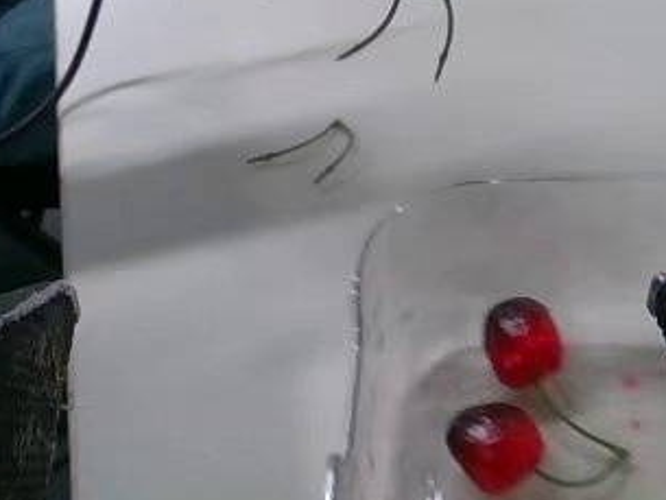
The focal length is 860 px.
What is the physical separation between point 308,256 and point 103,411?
10.8 cm

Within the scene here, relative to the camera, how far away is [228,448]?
32.0 cm

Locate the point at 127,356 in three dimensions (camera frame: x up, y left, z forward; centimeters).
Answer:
(-4.4, 8.6, 35.7)

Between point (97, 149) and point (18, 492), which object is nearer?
point (18, 492)

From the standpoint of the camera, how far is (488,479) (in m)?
0.281

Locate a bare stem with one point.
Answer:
(446,36)

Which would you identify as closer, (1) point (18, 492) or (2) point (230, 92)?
(1) point (18, 492)

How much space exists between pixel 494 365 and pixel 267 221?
0.447ft

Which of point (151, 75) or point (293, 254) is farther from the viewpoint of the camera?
point (151, 75)

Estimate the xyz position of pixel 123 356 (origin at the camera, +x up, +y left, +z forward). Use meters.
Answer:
(-0.045, 0.088, 0.357)

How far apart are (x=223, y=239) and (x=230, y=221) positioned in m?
0.011

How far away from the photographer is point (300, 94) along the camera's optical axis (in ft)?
1.504

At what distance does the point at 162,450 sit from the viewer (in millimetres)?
324

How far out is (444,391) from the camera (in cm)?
32.1

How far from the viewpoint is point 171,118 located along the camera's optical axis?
46.3 cm

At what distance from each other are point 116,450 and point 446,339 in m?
0.134

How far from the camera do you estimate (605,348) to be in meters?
0.322

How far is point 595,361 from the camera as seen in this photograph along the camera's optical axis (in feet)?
1.048
